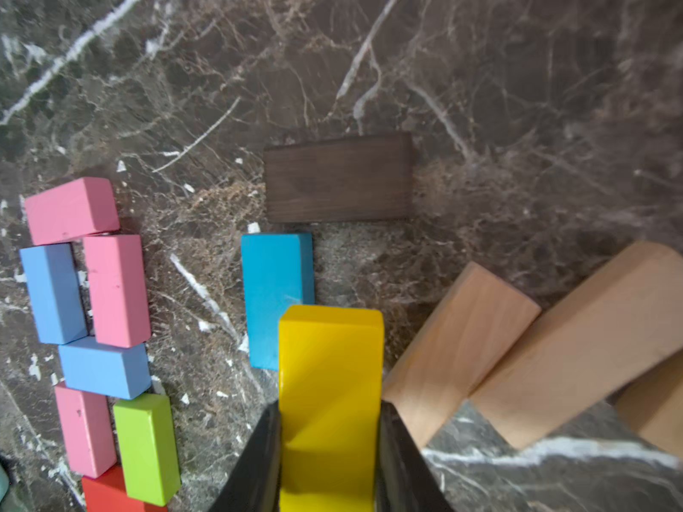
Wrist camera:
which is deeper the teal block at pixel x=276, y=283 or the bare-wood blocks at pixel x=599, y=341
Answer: teal block
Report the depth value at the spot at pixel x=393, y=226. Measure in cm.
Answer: 12.3
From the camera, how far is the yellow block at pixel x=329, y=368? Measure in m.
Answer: 0.080
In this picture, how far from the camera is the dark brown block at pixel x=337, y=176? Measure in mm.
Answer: 112
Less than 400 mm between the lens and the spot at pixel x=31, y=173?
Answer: Yes.
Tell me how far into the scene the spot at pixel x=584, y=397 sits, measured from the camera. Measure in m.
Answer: 0.098
